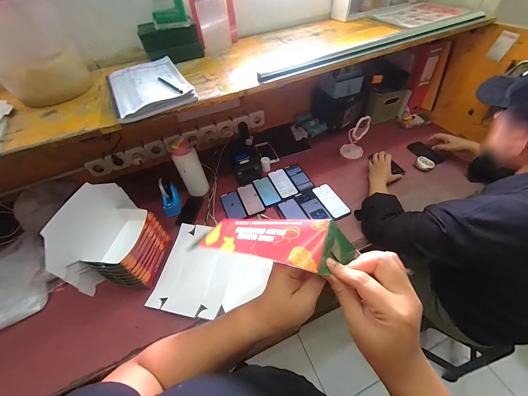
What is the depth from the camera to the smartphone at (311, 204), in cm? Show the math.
Opposite edges: (304, 191), (325, 219)
Physical size parallel to the image plane ≈ 13.4 cm
Size in pixels = √((325 - 304)² + (219 - 191)²) = 35 px
Focal length ≈ 220 px
Depth = focal length × physical size / size in pixels = 220 × 13.4 / 35 = 84.2 cm
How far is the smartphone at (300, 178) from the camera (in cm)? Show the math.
Opposite edges: (290, 165), (307, 189)
Physical size parallel to the image plane ≈ 12.8 cm
Size in pixels = √((307 - 290)² + (189 - 165)²) = 29 px
Depth = focal length × physical size / size in pixels = 220 × 12.8 / 29 = 97.1 cm
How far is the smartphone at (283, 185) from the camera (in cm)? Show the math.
Opposite edges: (275, 170), (291, 196)
Physical size parallel to the image plane ≈ 12.9 cm
Size in pixels = √((291 - 275)² + (196 - 170)²) = 31 px
Depth = focal length × physical size / size in pixels = 220 × 12.9 / 31 = 91.5 cm
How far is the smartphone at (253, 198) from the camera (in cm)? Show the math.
Opposite edges: (245, 185), (257, 214)
Physical size parallel to the image plane ≈ 12.7 cm
Size in pixels = √((257 - 245)² + (214 - 185)²) = 31 px
Depth = focal length × physical size / size in pixels = 220 × 12.7 / 31 = 90.1 cm
